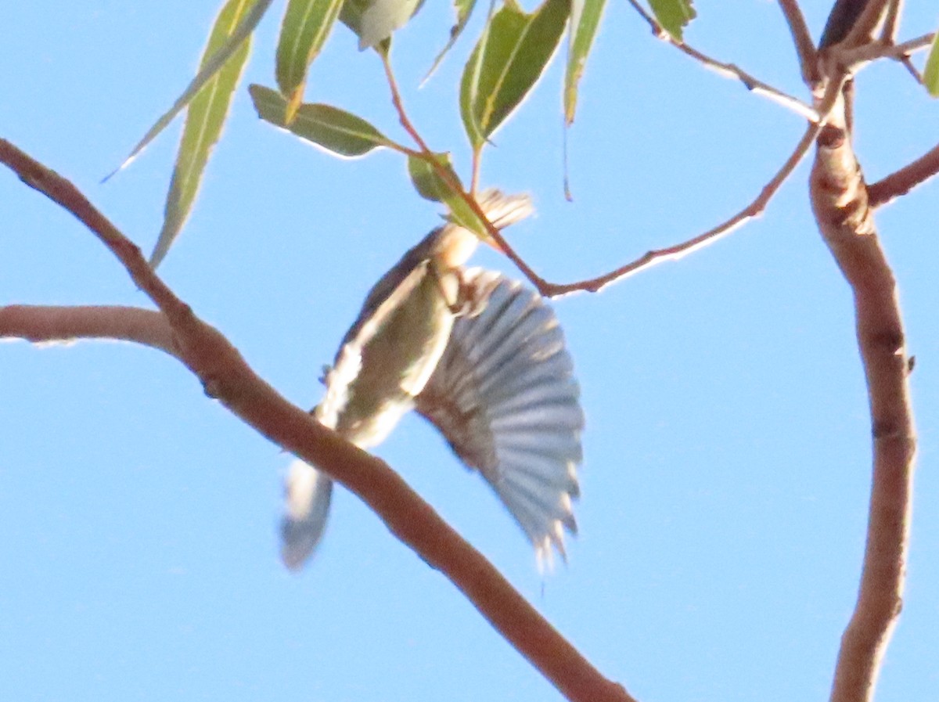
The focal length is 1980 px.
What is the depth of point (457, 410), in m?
0.64
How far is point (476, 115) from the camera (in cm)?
40.8
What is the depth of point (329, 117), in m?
0.42
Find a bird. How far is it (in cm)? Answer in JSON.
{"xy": [455, 384], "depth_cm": 63.5}
